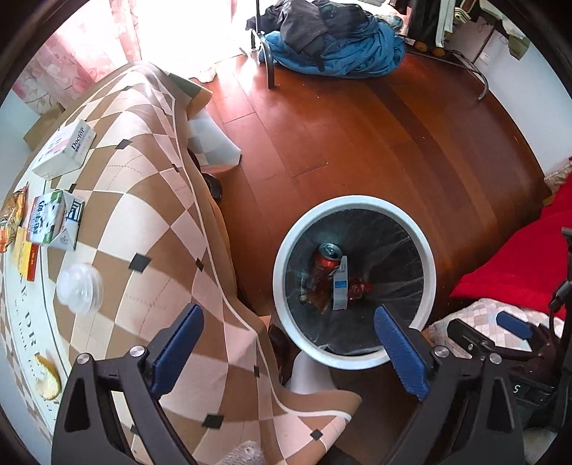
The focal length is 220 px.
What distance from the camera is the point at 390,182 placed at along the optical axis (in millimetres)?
617

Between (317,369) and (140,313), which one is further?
(317,369)

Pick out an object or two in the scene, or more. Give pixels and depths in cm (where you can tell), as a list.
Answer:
- white-rimmed bin (282, 257): 29.8 cm
- clear plastic lid (79, 288)
- white box (66, 148)
- small grey-white box (341, 286): 49.9 cm
- crumpled red wrapper (359, 288): 49.2 cm
- brown checked tablecloth (150, 221): 14.4 cm

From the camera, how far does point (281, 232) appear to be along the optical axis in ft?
1.922

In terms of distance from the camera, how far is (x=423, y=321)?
271 millimetres

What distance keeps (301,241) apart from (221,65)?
3.263 ft

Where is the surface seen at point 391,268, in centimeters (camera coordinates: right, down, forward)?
(20.2, 5.0, 39.1)

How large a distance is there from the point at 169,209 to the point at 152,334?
0.362ft

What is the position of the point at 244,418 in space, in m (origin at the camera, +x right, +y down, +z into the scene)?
(-0.032, 0.131, 0.123)

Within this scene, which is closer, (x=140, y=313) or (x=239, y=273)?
(x=140, y=313)

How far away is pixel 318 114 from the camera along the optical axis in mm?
672

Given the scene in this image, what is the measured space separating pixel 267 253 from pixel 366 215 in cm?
30.6

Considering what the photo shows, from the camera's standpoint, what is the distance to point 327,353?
0.916 feet

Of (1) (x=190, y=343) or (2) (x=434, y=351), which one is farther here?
(1) (x=190, y=343)

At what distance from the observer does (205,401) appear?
0.111 m

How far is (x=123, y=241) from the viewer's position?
0.428 ft

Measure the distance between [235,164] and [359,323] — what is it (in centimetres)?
54.3

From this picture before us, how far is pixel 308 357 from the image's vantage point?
0.395m
